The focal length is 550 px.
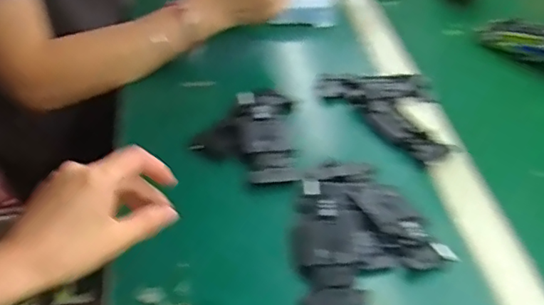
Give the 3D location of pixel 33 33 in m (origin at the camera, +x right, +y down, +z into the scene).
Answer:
(-0.248, -0.124, 0.573)

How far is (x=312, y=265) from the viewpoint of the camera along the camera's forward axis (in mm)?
429

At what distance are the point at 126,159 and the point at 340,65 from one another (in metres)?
0.45

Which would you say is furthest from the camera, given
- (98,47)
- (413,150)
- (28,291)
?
(98,47)

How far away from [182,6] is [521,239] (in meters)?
0.46

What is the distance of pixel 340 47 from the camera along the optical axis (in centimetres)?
75.3

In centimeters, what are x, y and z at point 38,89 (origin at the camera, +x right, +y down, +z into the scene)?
(-25.3, -6.8, 59.3)

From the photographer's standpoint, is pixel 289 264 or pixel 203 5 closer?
pixel 289 264

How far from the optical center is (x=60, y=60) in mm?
585

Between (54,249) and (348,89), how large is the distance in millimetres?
387

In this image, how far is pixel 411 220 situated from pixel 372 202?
36mm

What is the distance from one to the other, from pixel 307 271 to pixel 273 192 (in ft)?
0.30

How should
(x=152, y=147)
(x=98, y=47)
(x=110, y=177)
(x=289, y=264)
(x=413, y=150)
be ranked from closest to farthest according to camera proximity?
(x=110, y=177)
(x=289, y=264)
(x=413, y=150)
(x=98, y=47)
(x=152, y=147)

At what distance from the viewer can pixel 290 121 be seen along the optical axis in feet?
1.86

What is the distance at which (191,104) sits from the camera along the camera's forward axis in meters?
0.70

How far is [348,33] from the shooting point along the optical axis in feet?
2.48

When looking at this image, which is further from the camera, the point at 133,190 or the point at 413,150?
the point at 413,150

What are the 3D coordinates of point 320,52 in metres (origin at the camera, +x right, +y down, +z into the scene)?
(0.065, -0.133, 0.747)

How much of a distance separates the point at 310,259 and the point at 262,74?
35.5 centimetres

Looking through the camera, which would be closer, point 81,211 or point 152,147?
point 81,211

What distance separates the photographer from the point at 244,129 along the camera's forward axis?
21.46 inches

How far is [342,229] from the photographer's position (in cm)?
44.9

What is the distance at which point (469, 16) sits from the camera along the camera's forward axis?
0.84 m
